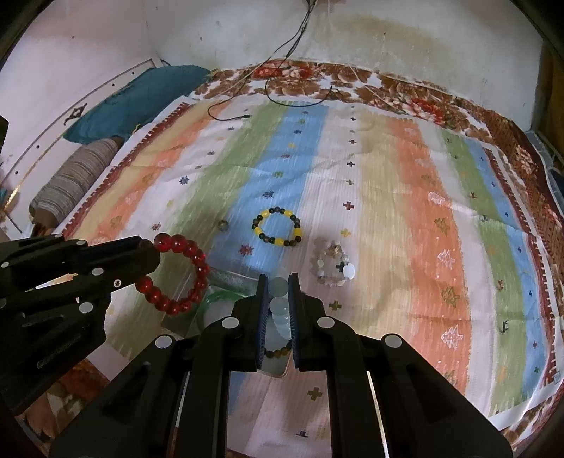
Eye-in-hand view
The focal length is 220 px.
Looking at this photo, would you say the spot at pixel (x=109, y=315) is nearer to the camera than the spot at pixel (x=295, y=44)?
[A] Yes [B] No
[A]
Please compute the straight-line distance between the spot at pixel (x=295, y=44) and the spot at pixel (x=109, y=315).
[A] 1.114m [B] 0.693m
[A]
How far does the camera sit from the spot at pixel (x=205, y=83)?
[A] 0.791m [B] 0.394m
[A]
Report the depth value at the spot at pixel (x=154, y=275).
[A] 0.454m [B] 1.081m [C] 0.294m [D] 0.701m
[C]
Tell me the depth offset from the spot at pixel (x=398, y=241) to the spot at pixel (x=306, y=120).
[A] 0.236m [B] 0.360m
[A]
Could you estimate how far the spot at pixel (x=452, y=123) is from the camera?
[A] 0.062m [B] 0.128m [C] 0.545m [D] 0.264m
[C]
